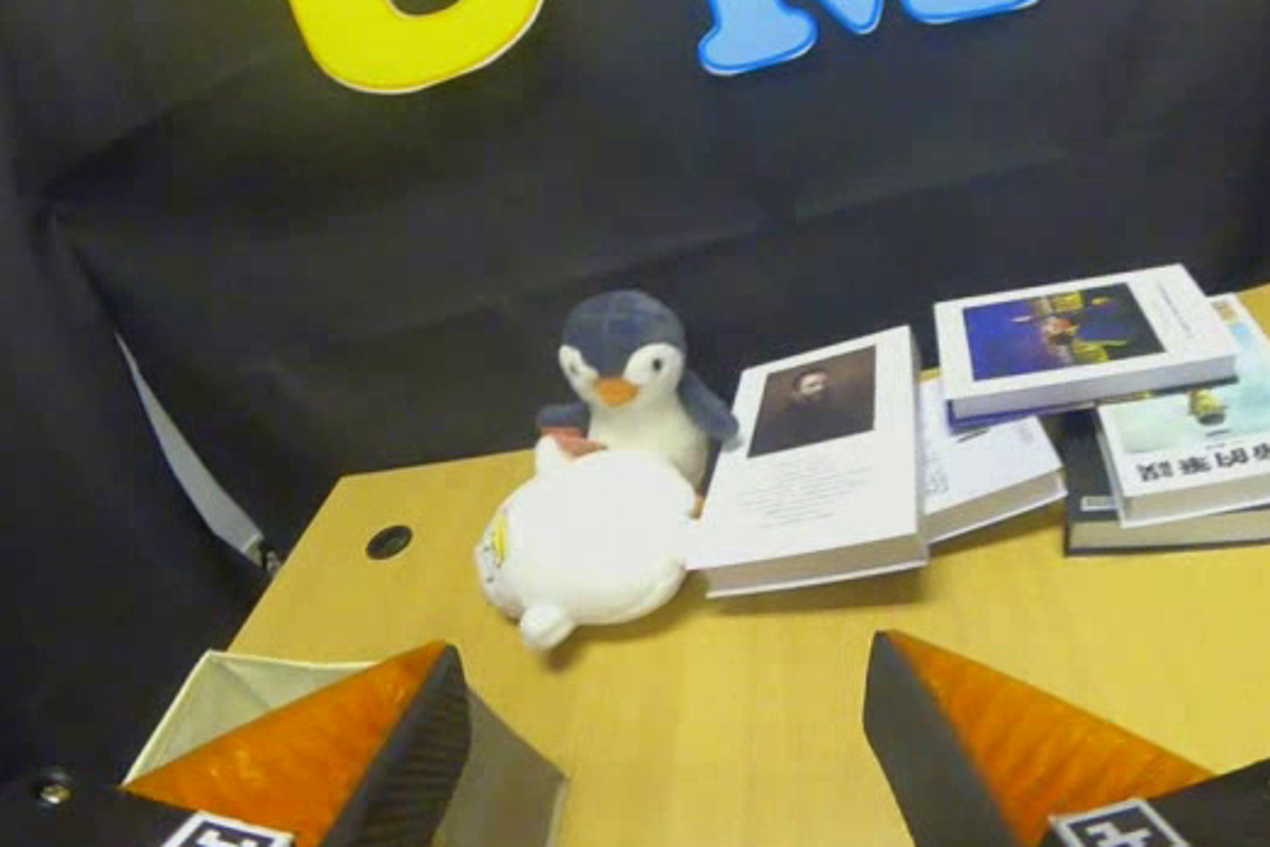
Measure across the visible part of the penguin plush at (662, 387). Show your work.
Physical size ≈ 15.7 cm
Opposite edges: (558, 348), (731, 414)
Apparent size = √((731 - 558)² + (414 - 348)²) = 185 px
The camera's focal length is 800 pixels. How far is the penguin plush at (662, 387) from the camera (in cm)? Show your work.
Depth = focal length × physical size / apparent size = 800 × 15.7 / 185 = 67.9 cm
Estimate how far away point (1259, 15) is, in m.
0.581
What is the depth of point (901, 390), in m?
0.622
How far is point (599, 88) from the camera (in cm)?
76.8
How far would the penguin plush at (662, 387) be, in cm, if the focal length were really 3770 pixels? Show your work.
Depth = focal length × physical size / apparent size = 3770 × 15.7 / 185 = 319.9 cm
